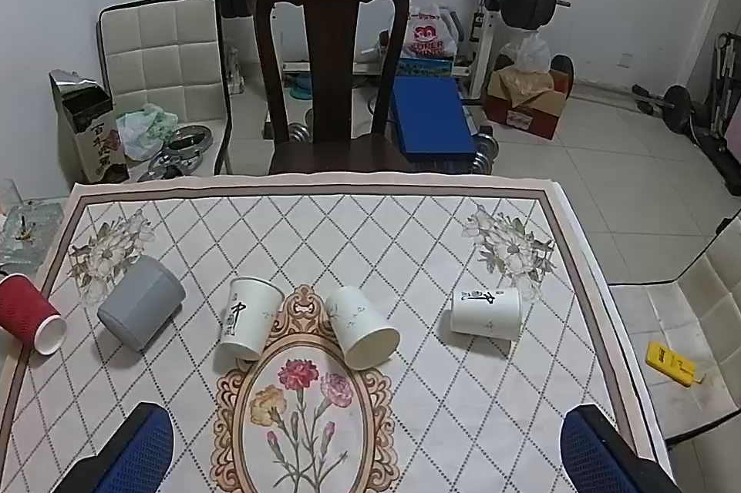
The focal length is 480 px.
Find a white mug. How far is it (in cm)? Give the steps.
Position in the image: (478, 310)
Edges: (450, 314), (522, 314)
Size in the image = 522 - 450 = 72 px
True size ~ 9.1 cm
Depth = focal length * true size / size in the image = 480 * 9.1 / 72 = 60.7 cm
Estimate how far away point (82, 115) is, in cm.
100.6
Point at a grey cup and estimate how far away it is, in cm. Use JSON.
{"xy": [148, 293], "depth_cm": 55.5}
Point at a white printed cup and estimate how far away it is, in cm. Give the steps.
Position in the image: (367, 339)
Edges: (327, 298), (385, 361)
Size in the image = sqrt((385 - 327)**2 + (361 - 298)**2) = 86 px
True size ~ 10.6 cm
Depth = focal length * true size / size in the image = 480 * 10.6 / 86 = 59.2 cm
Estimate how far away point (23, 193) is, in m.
0.92
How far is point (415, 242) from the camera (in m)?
0.72
